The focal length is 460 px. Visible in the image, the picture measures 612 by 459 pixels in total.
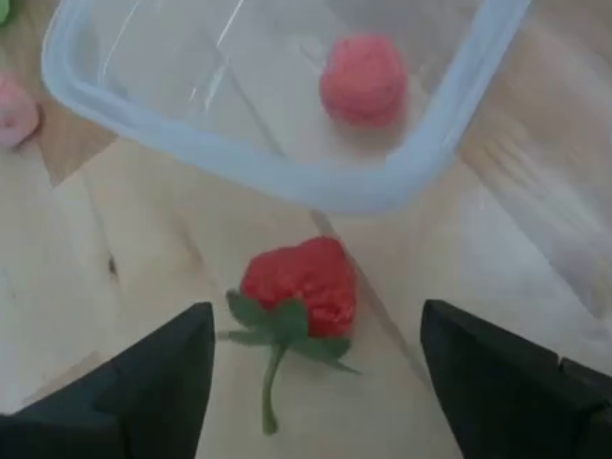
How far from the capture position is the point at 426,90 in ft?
0.49

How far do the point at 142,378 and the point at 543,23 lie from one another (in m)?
0.15

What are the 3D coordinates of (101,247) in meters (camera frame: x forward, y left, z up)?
(0.171, 0.079, -0.007)

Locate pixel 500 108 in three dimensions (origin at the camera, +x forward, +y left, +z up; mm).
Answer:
(142, -58, 36)

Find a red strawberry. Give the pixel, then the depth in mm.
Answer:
(302, 282), 119 mm

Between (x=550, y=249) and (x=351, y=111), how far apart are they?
6.7cm

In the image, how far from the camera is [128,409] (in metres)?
0.06

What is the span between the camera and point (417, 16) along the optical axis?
159mm

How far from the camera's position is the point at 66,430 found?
4.5 cm

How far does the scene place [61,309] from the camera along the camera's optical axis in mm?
169

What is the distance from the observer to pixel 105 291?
0.541ft

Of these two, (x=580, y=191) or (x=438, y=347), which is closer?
(x=438, y=347)

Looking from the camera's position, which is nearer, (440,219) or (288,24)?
(440,219)

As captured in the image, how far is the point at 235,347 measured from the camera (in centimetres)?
14.5

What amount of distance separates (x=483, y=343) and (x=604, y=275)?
6.1 centimetres

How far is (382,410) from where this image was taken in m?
0.13

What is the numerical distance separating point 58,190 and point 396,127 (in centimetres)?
13.9
